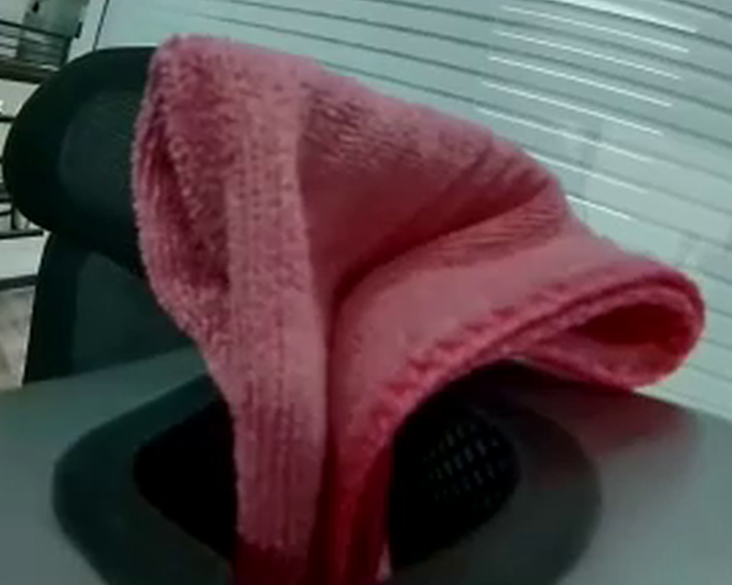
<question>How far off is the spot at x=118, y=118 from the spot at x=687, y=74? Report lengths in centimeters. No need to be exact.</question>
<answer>Straight line: 39 centimeters.</answer>
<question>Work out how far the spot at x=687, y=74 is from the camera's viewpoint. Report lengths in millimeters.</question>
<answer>228 millimeters.</answer>
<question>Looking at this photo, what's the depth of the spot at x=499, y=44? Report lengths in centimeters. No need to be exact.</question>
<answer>Roughly 28 centimeters from the viewpoint.</answer>
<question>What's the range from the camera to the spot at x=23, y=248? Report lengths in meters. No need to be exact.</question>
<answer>Depth: 1.57 meters.</answer>
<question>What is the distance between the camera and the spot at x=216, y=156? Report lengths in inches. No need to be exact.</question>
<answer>2 inches from the camera.</answer>
